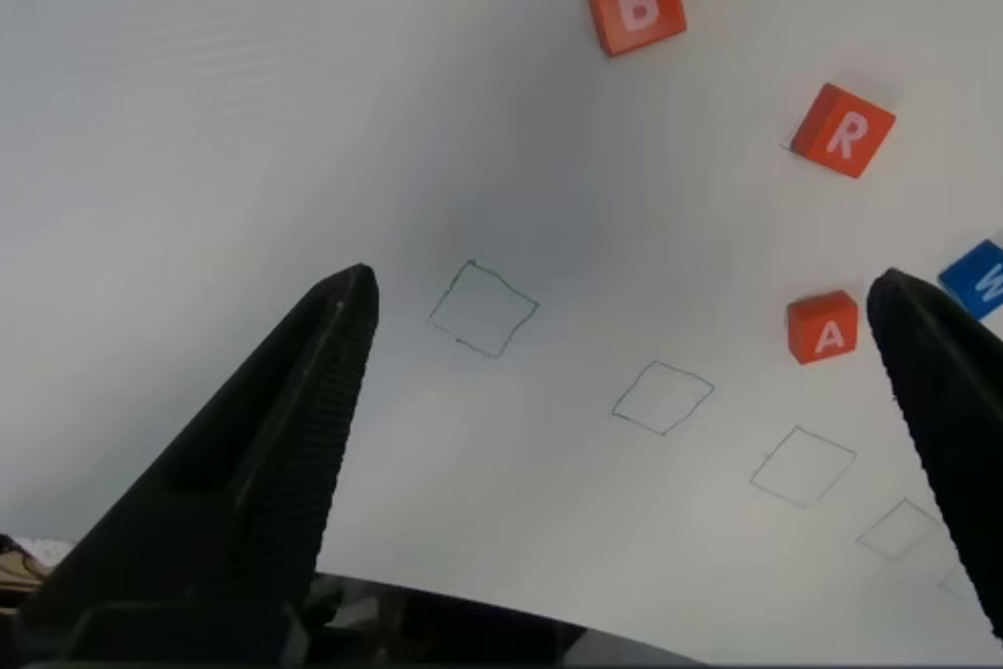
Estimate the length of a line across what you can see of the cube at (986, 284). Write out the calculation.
Physical size ~ 3.2 cm
Edge pixels: (964, 255), (1001, 303)
Size in the image = sqrt((1001 - 964)**2 + (303 - 255)**2) = 61 px
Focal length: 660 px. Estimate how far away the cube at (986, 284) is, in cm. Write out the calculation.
Depth = focal length * physical size / size in the image = 660 * 3.2 / 61 = 34.6 cm
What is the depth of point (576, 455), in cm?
36.1
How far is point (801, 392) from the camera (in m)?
0.365
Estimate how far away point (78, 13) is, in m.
0.215
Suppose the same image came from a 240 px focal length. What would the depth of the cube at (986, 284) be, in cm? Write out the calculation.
Depth = focal length * physical size / size in the image = 240 * 3.2 / 61 = 12.6 cm
